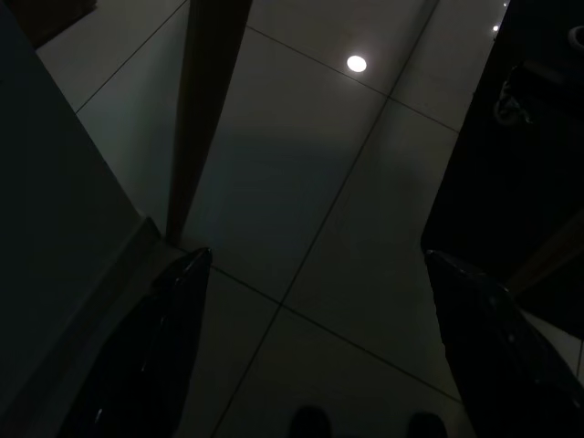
* **spatial distance the tabletop leg at (204, 119) to the spot at pixel (8, 403) (cm):** 49
* **closer to viewer the spot at pixel (121, 130) vs the tabletop leg at (204, 119):** tabletop leg at (204, 119)
* **distance from camera to the spot at pixel (148, 93) (cm):** 83
* **which nearer the spot at pixel (7, 383) vs the spot at pixel (425, 147):** spot at pixel (7, 383)
* **distance camera to the spot at pixel (130, 170) (cm):** 76
* **the spot at pixel (309, 84) → the spot at pixel (148, 93) length (cm):** 38
* **the spot at pixel (309, 84) distance from viewpoint (cm):** 91
